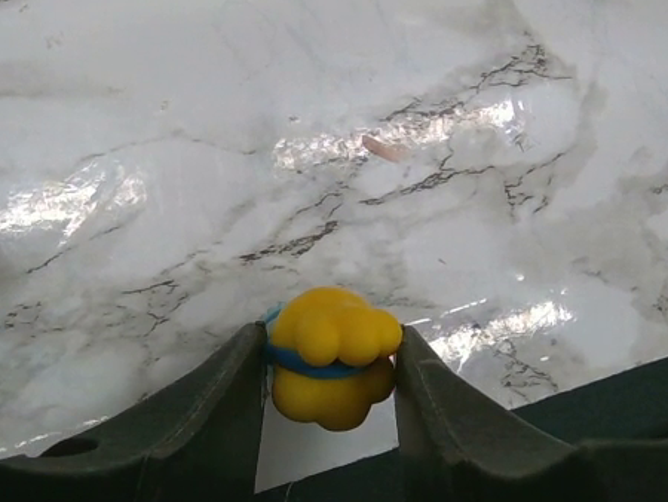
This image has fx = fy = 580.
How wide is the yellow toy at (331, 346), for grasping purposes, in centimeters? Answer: 2.7 centimeters
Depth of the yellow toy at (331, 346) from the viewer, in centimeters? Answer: 12.1 centimeters
